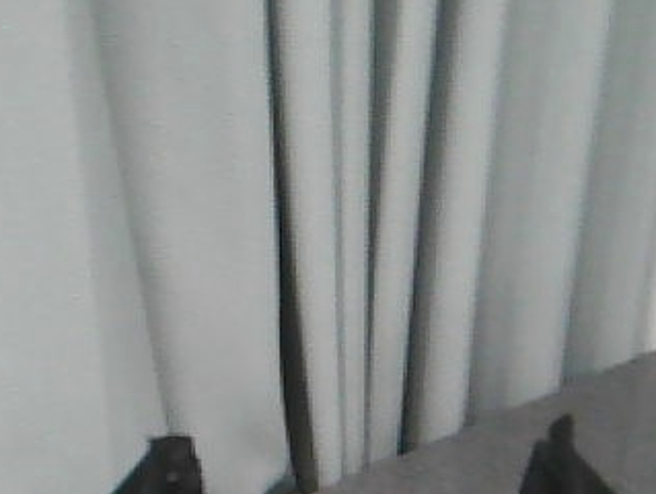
Find the depth of the point at x=379, y=153. Measure in mm. No need to be exact.
727 millimetres
i need the depth for the point at x=266, y=280
Measure in mm. No need to be exact.
689 millimetres
What's nearer the camera in this picture, the point at x=126, y=50 or the point at x=404, y=394?
the point at x=126, y=50
What's the depth of the point at x=352, y=68 in this frame? Measure in mm. No need to be exact.
661 millimetres
In this picture, how far from the camera is the point at x=391, y=258? Measure in mm. No need to be exact.
753 millimetres
Checking: how far is the point at x=165, y=336 from my camera right now? Measure in mm. No need to be exact.
659 millimetres
Between the point at x=126, y=50 and the point at x=352, y=68, how far is it? Measure in mm. No need to be exact.
151 millimetres
